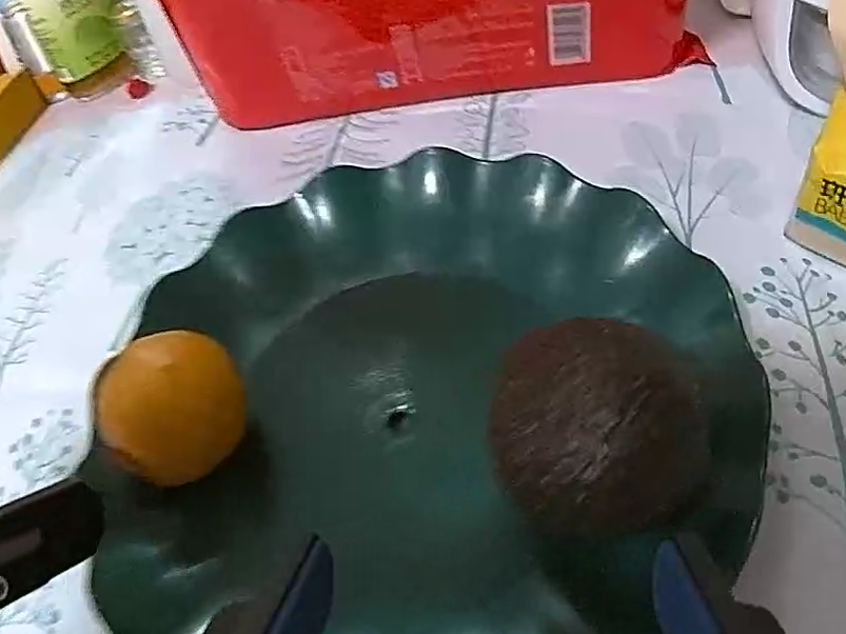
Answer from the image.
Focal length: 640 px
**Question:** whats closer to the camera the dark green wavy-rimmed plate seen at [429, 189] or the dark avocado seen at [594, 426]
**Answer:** the dark avocado

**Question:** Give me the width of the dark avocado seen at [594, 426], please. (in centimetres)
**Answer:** 5.7 cm

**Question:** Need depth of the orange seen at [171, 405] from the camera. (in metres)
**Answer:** 0.186 m

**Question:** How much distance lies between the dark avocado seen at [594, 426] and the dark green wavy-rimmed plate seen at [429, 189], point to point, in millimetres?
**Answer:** 152 mm

